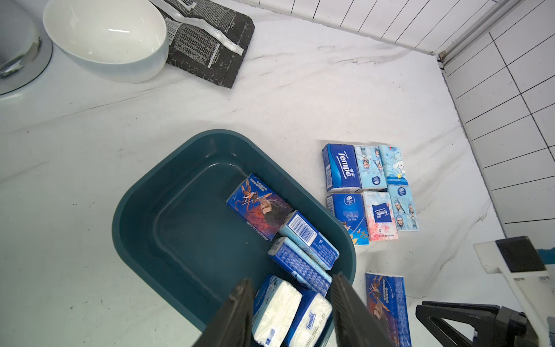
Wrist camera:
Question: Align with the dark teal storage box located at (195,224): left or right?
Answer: left

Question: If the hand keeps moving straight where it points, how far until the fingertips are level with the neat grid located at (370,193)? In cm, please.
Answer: 20.7 cm

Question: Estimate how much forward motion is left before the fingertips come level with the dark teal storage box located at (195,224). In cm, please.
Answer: 13.2 cm

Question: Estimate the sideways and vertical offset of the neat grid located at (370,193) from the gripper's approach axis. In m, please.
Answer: 0.136 m to the right and 0.081 m down

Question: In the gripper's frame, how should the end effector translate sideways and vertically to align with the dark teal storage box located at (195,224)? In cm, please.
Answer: 11.6 cm to the left and 7.8 cm down

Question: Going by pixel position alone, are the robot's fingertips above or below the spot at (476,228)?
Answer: below

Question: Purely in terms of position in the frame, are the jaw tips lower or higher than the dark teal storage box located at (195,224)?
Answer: lower

